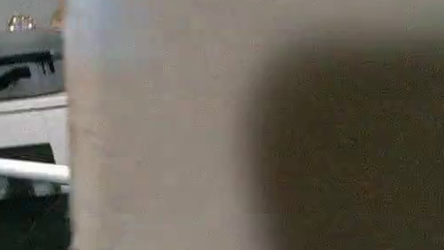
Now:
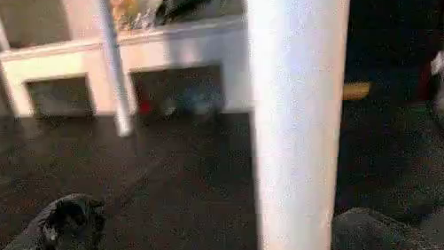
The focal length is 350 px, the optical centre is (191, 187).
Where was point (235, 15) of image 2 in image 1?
[60, 94]
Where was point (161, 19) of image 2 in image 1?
out of view
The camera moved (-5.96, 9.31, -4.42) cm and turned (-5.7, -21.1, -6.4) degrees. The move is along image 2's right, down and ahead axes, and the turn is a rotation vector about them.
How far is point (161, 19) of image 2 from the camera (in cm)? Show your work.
Same point in image 1: out of view, so can't triangulate
Depth ~ 69.6 cm
